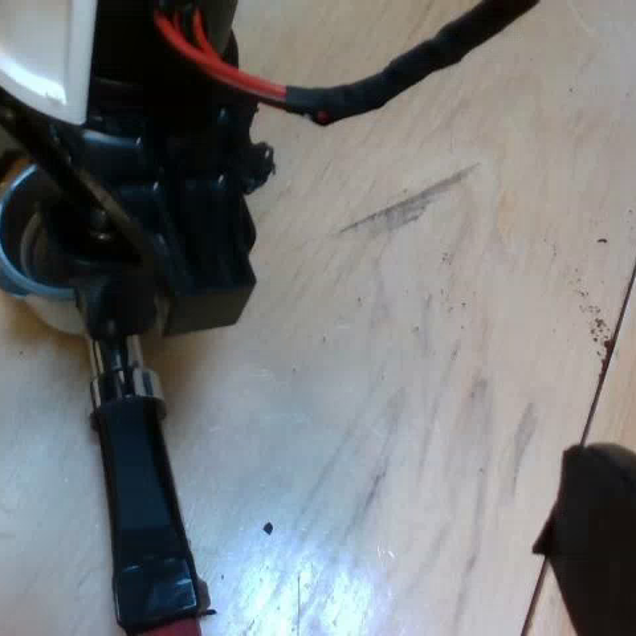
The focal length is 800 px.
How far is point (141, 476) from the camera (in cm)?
26.9
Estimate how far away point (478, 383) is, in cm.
31.0
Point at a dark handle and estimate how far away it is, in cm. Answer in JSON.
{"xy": [155, 579], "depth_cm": 25.6}
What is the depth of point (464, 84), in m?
0.365
